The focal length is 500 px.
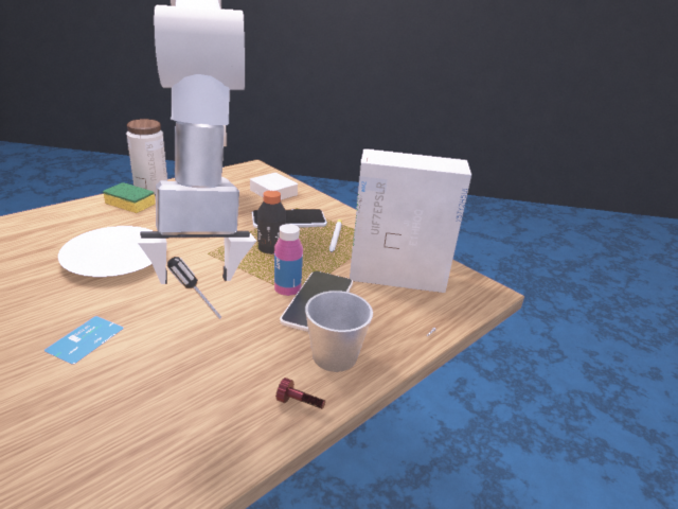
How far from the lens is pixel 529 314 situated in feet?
7.765

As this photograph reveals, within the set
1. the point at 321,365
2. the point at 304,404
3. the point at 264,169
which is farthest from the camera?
the point at 264,169

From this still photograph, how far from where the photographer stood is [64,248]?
2.768ft

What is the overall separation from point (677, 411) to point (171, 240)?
6.415 feet

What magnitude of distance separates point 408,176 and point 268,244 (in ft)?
0.956

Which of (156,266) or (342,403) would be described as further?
(342,403)

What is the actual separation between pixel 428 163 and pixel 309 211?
1.170ft

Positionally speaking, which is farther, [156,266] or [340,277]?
[340,277]

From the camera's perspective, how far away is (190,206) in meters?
0.532

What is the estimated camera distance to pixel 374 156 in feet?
2.549

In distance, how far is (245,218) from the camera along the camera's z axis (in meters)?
1.027

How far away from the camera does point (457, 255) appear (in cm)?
280.8

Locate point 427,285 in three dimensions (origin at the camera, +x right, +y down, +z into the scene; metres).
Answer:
(0.149, 0.053, 0.844)

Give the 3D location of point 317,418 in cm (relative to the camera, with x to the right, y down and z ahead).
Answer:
(-2.6, 19.4, 59.6)

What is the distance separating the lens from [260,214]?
0.881 m

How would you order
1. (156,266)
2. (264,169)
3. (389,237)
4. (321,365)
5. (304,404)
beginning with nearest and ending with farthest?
(156,266)
(304,404)
(321,365)
(389,237)
(264,169)

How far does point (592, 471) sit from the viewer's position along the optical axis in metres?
1.634

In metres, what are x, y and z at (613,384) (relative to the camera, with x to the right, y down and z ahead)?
(1.092, 0.516, 1.997)

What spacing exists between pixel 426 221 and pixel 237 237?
0.330 metres

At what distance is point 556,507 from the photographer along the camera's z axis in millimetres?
1512

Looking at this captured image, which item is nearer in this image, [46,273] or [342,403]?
[342,403]

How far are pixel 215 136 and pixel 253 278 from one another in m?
0.367

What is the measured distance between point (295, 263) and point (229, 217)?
23.7 centimetres
